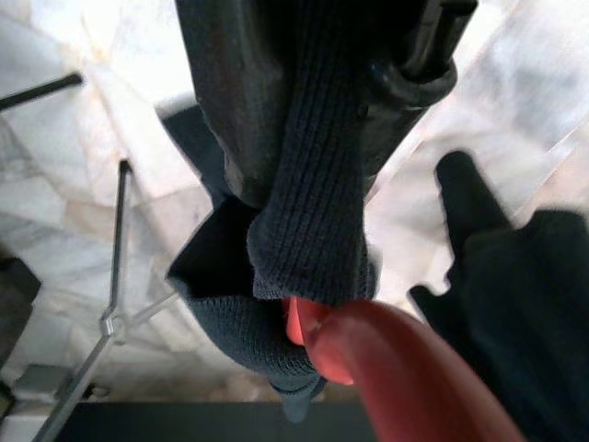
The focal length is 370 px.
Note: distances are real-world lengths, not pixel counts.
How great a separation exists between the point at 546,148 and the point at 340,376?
34.19 inches

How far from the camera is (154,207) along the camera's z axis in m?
0.934

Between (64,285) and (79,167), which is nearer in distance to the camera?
(79,167)

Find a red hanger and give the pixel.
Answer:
[368, 365]

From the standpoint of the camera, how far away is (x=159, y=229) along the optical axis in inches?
38.64

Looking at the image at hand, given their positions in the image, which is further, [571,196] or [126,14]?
[571,196]

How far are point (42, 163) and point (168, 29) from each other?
48.0cm

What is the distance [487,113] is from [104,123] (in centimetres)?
79.4

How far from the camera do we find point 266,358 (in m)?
0.100

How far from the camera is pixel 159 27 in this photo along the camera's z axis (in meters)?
0.663

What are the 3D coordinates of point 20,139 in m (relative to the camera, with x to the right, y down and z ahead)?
(-0.633, -0.206, 0.845)

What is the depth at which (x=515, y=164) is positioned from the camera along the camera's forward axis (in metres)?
0.772

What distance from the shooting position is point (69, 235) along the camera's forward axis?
1019mm

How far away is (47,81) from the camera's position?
2.455ft

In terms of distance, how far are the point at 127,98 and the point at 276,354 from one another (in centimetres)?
79.8

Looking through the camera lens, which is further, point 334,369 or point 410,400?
point 334,369

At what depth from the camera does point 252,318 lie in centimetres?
9.8

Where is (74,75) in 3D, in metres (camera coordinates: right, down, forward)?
(-0.434, -0.301, 0.720)
